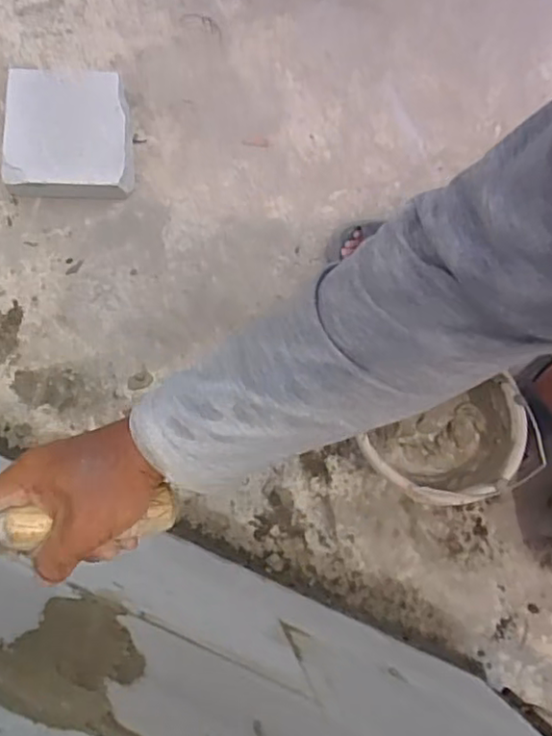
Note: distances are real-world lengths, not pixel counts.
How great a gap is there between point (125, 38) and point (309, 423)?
0.995 meters

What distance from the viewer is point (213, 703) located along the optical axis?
0.493 metres

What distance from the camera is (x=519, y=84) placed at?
116.9 cm

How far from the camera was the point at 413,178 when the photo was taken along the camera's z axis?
1126 mm

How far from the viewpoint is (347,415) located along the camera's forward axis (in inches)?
14.05

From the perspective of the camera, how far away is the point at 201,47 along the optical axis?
1070mm

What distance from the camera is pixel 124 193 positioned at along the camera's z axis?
1014 millimetres

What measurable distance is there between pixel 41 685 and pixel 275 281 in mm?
775

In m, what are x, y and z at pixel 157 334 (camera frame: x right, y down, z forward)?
(-0.211, -0.068, 1.042)

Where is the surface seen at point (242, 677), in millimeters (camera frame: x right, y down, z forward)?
(-36, 258, 581)

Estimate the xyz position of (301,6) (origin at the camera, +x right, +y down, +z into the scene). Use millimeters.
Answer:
(45, -692, 1093)

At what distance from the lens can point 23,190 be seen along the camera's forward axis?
988 millimetres

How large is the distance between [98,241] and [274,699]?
2.409ft

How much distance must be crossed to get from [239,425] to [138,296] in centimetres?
72.2

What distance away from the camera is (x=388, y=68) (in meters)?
1.113

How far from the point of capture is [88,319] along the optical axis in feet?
3.332

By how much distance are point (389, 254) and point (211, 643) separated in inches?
17.89

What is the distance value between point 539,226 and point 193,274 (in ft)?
2.778
